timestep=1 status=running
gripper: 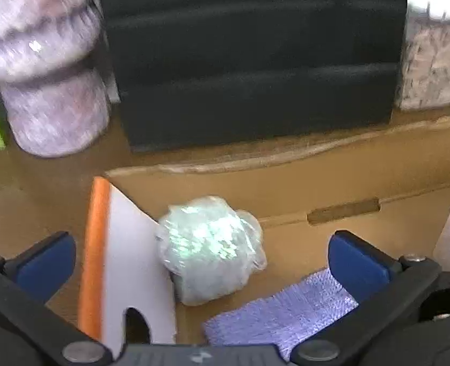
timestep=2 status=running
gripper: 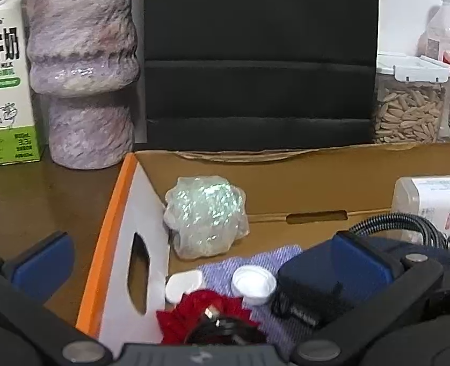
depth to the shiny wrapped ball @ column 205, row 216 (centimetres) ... 29.1
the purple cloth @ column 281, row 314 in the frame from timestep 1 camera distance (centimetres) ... 23.3
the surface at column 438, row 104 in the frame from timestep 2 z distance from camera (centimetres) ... 44.4
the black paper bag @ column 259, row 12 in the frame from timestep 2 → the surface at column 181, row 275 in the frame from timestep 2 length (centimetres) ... 27.9
